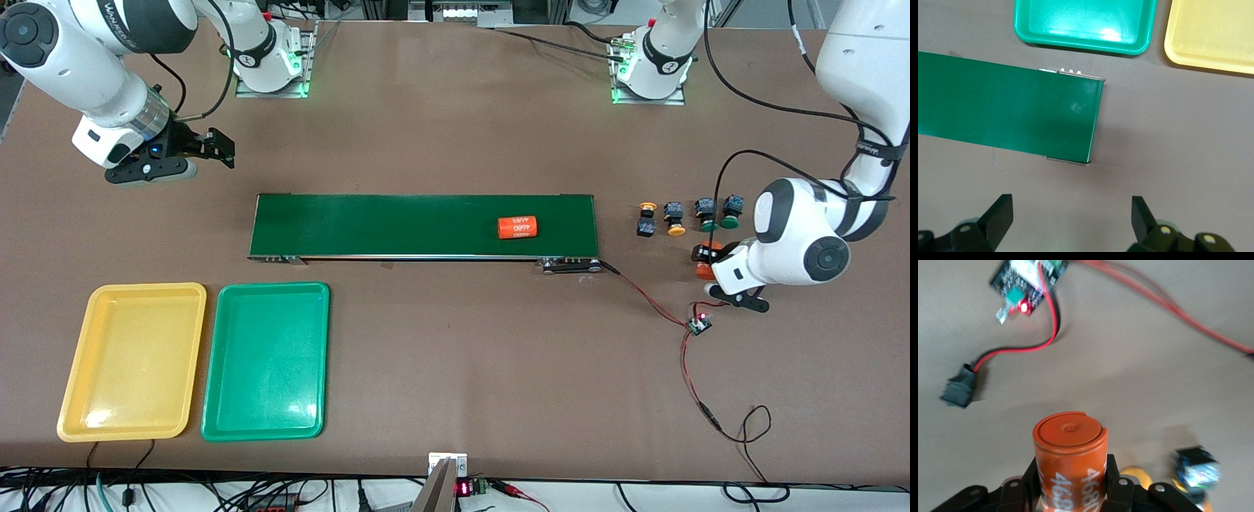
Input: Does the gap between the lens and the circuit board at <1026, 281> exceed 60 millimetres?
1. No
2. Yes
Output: 2
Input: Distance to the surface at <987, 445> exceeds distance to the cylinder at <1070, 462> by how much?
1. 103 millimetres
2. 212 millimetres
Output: 1
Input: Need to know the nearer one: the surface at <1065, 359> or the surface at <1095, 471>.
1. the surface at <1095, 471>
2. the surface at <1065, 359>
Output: 1
